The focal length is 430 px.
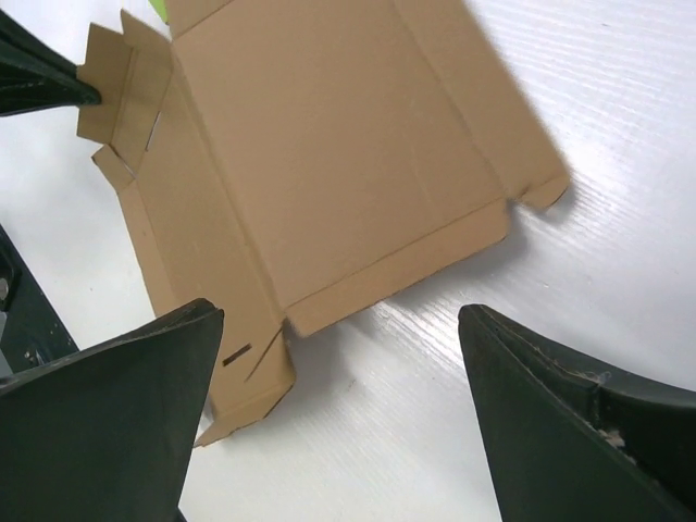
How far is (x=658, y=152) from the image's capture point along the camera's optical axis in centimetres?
18.6

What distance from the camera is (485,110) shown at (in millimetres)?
216

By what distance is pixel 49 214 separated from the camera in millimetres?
512

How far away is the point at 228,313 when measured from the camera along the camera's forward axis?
0.315 meters

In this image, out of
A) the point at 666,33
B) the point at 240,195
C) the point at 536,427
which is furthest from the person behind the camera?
the point at 240,195

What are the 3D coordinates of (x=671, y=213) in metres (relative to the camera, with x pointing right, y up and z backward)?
(0.141, 0.019, -0.183)

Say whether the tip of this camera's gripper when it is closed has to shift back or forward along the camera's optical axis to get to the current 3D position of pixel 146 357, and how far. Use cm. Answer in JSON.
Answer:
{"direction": "back", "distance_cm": 5.5}

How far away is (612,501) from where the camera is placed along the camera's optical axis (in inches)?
2.70

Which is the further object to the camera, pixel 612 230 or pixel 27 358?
pixel 27 358

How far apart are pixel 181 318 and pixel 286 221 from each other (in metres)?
0.128

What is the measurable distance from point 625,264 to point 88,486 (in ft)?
0.695

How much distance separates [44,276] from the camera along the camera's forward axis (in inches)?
20.45

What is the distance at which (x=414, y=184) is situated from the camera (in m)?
0.221

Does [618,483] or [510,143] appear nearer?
[618,483]

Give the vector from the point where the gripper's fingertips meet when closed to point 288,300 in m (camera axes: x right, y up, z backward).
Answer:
(-0.029, -0.005, -0.088)

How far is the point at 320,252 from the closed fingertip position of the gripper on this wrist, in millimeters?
87

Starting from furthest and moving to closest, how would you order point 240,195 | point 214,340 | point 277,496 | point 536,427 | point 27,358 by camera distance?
1. point 27,358
2. point 277,496
3. point 240,195
4. point 214,340
5. point 536,427

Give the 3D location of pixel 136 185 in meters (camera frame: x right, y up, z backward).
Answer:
(-0.194, 0.067, -0.394)

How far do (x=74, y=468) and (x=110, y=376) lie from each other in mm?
16

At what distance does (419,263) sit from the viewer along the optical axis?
0.217 metres

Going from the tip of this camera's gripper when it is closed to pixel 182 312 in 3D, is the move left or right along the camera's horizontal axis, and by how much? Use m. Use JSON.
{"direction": "left", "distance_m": 0.045}

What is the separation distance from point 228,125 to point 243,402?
0.618 ft

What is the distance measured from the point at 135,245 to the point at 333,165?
24.9cm

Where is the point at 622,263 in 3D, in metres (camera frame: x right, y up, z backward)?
(0.126, -0.003, -0.192)

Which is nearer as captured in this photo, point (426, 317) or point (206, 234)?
point (426, 317)

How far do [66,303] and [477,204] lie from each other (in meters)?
0.481

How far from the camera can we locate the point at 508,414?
0.349ft
